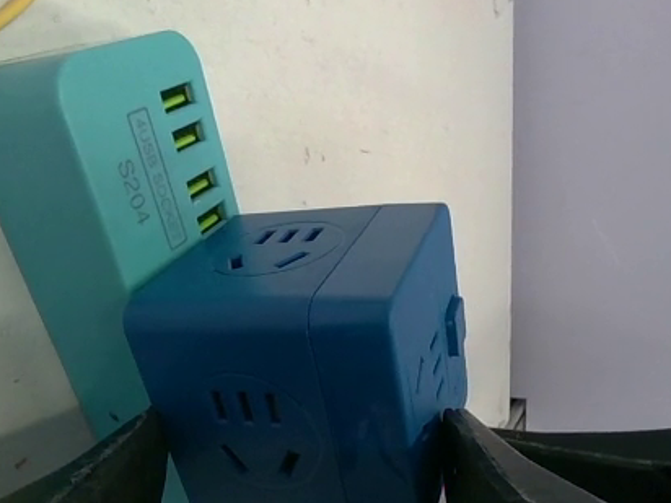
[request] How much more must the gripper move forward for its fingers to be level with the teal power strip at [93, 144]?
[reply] 29 millimetres.
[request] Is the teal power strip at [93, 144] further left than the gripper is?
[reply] Yes.
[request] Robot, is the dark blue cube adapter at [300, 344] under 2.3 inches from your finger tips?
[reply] Yes.
